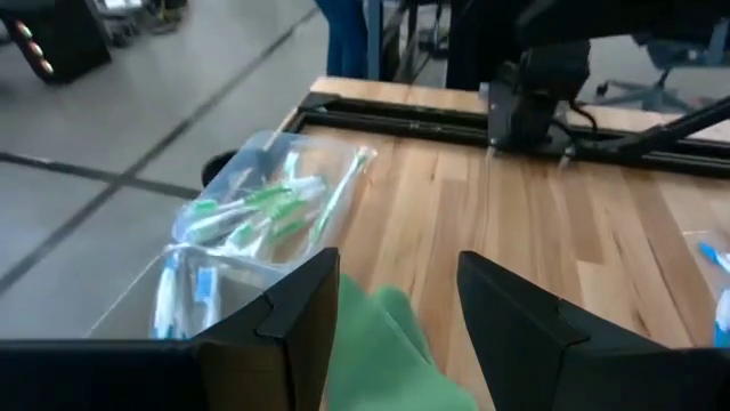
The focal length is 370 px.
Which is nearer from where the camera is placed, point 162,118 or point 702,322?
point 702,322

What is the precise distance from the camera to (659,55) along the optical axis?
1987mm

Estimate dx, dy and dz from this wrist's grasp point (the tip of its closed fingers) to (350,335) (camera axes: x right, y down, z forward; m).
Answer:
(-0.025, 0.097, 0.228)

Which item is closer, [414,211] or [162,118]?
[414,211]

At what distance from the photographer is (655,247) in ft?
1.452

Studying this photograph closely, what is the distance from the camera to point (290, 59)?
9.975 feet

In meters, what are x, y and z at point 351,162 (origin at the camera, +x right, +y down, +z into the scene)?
(-0.018, -0.054, 0.438)

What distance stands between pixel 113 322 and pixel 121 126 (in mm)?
2528

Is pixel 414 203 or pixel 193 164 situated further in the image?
pixel 193 164

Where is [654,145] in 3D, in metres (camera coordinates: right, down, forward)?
(0.416, -0.091, 0.529)

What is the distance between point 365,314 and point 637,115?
24.50 inches

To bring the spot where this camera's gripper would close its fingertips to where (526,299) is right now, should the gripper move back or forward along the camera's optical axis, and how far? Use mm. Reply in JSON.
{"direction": "back", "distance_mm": 36}

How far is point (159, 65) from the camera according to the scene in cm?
298.5

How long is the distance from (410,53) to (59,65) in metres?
2.595

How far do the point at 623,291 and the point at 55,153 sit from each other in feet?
8.980

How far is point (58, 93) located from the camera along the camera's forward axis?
267.9 centimetres

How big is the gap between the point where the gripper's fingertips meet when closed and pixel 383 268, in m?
0.318

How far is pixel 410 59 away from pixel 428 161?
2238mm

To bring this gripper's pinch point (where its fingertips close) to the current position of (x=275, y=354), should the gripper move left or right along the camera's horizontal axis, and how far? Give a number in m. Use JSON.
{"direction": "left", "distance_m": 0.024}

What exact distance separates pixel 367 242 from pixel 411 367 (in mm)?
164

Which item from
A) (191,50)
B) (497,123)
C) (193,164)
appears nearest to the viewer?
(497,123)

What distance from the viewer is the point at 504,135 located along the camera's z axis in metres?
0.573

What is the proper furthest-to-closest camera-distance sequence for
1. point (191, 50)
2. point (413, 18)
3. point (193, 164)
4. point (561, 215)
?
point (191, 50) > point (413, 18) > point (193, 164) > point (561, 215)

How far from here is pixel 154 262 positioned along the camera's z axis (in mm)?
330

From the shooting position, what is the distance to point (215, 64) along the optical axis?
299.6 cm

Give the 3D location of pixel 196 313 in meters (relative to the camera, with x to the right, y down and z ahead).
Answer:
(-0.143, 0.088, 0.308)

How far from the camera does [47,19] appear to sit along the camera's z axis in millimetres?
2574
